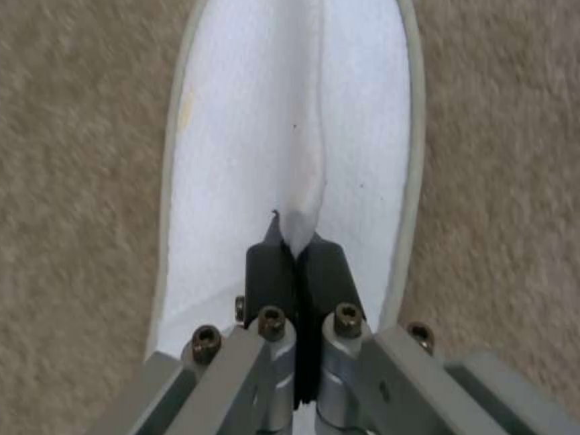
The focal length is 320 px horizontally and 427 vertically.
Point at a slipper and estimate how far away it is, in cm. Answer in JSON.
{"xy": [297, 111], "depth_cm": 14.0}
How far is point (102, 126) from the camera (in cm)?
16.2
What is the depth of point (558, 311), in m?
0.135
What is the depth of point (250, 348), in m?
0.080
